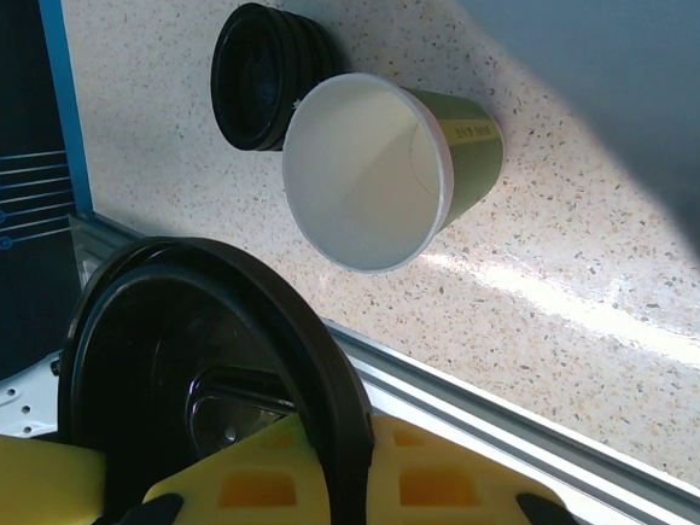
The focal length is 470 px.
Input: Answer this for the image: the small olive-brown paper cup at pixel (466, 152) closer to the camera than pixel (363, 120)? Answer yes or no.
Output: Yes.
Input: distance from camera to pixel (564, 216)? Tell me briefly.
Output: Approximately 0.267 m.
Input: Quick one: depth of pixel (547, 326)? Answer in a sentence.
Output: Pixel (547, 326) sits about 0.290 m away.
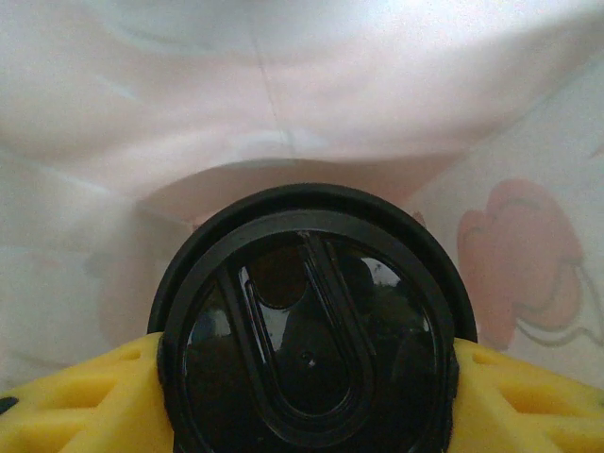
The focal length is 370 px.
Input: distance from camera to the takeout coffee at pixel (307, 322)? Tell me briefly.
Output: Approximately 0.085 m.
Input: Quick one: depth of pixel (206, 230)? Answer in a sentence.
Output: Pixel (206, 230) sits about 0.091 m away.
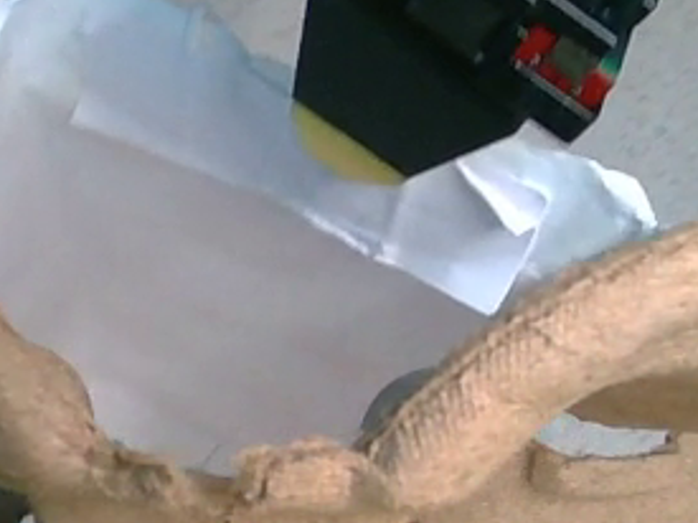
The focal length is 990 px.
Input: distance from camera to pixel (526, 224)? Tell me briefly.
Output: Approximately 0.274 m.
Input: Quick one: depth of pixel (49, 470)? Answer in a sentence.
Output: Pixel (49, 470) sits about 0.064 m away.
